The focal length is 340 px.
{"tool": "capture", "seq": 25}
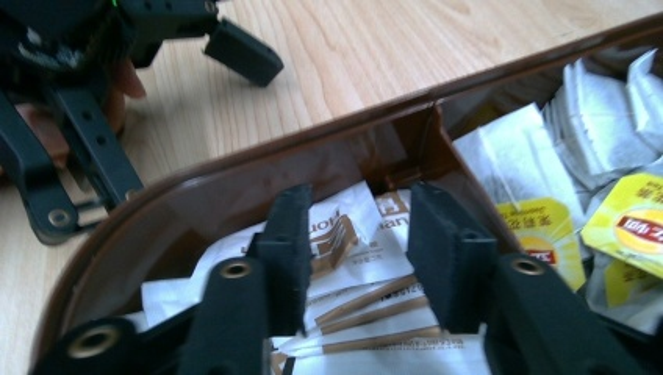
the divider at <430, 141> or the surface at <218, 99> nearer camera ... The divider at <430, 141>.
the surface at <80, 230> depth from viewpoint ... 109 millimetres.
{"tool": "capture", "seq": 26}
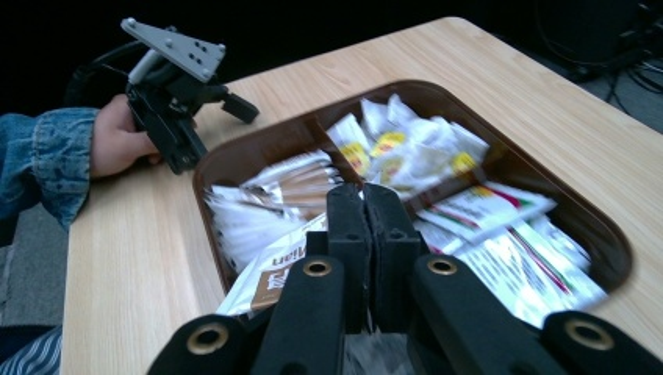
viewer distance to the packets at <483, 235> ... 240 millimetres.
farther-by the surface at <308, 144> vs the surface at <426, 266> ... 278 millimetres.
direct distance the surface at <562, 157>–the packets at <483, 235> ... 187 millimetres.
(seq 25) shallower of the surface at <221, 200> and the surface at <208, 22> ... The surface at <221, 200>.
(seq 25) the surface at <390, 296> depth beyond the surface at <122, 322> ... 45 millimetres.
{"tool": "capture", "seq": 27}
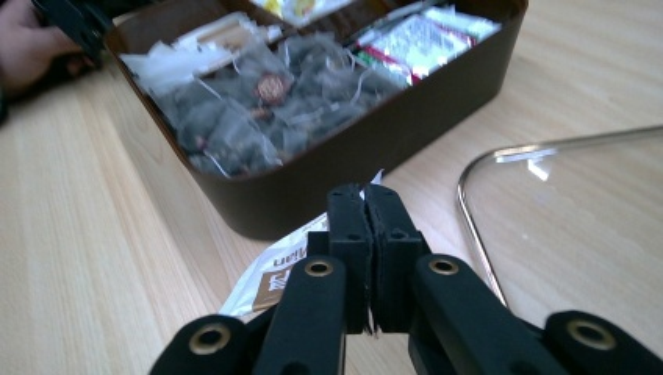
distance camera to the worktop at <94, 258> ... 222 millimetres.
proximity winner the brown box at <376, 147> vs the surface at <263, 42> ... The brown box at <376, 147>.
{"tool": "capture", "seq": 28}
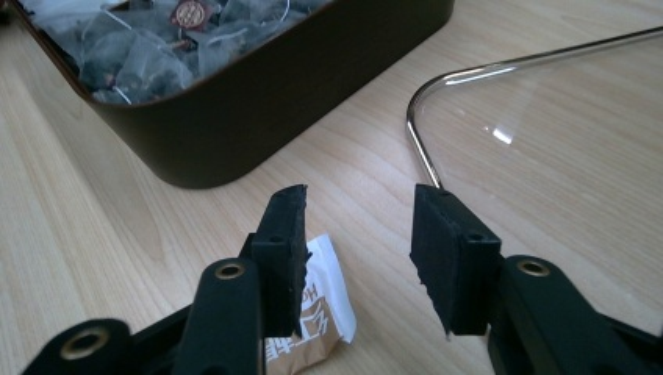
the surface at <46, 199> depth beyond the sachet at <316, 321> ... 63 millimetres.
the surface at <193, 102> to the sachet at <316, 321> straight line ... 103 millimetres.
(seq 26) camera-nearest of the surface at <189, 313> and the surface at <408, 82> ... The surface at <189, 313>.
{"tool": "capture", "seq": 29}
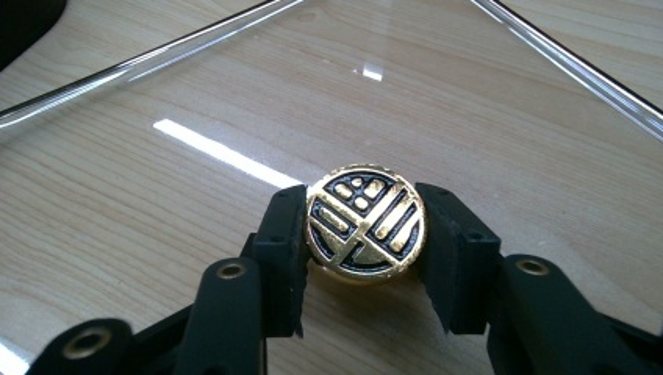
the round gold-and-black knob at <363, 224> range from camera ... 87 millimetres.
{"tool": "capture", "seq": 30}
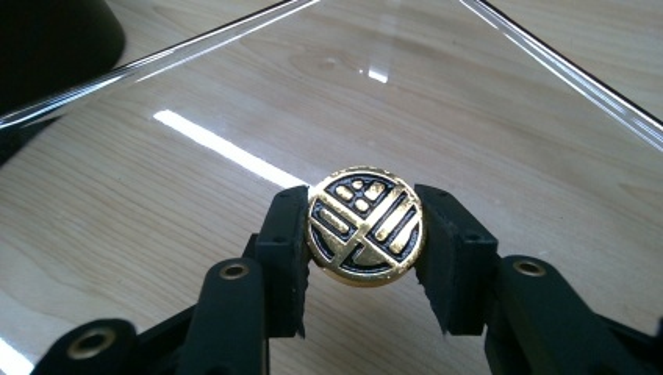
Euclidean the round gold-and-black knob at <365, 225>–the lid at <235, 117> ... 122 millimetres.
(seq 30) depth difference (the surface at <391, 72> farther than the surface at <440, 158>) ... 28 millimetres.
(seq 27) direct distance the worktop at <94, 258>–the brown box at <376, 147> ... 196 millimetres.
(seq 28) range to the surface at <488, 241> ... 69 millimetres.
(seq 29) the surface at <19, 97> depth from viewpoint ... 154 millimetres.
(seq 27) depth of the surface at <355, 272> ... 79 millimetres.
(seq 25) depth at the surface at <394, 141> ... 122 millimetres.
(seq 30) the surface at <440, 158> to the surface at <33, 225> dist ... 195 millimetres.
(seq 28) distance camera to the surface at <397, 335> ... 137 millimetres.
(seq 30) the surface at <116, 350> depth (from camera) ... 52 millimetres.
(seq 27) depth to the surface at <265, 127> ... 195 millimetres.
